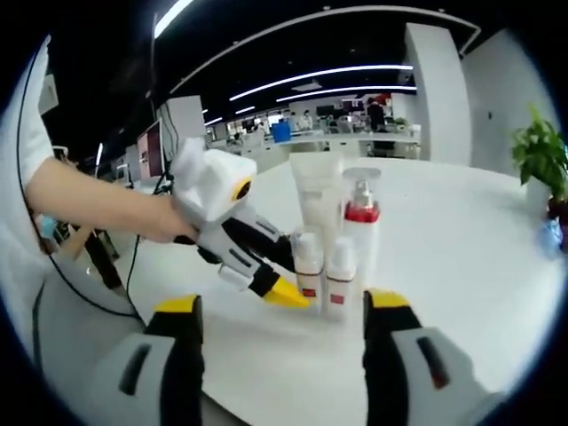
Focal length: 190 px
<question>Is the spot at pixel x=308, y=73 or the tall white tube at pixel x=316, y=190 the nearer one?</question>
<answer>The tall white tube at pixel x=316, y=190.</answer>
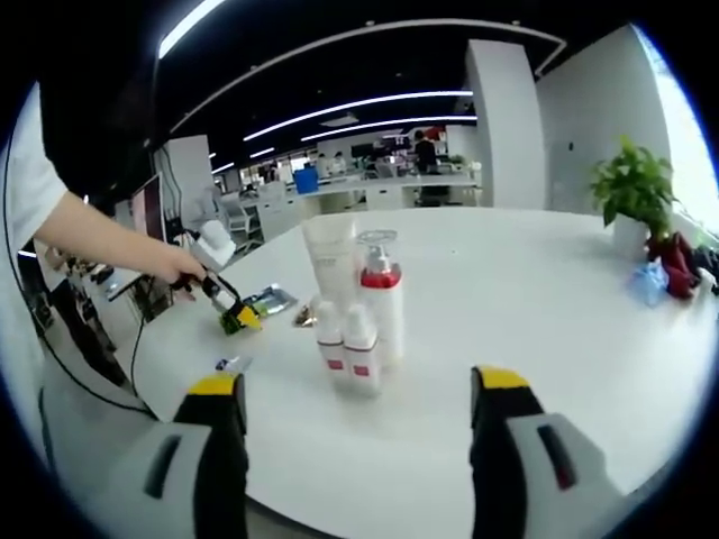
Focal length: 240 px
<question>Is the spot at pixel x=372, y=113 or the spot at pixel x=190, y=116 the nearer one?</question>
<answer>The spot at pixel x=190, y=116.</answer>
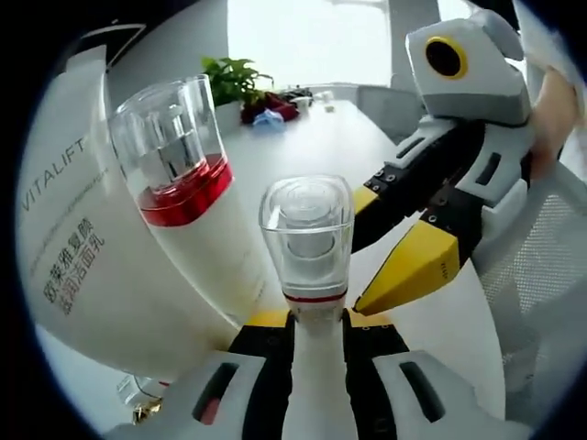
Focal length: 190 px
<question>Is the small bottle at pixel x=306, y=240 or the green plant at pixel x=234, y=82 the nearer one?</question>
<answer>The small bottle.</answer>
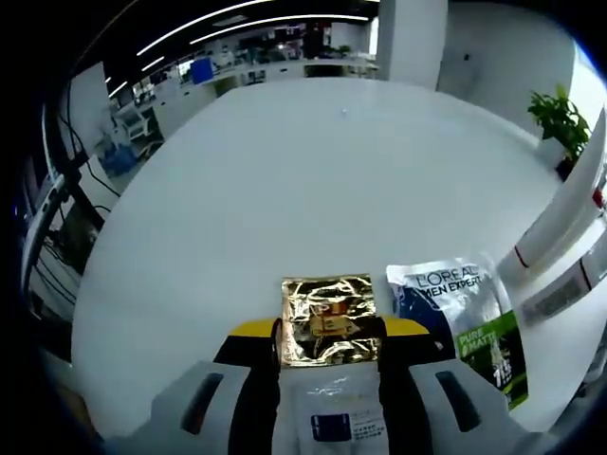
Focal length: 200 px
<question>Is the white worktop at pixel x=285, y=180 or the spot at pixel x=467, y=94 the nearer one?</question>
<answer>The white worktop at pixel x=285, y=180.</answer>
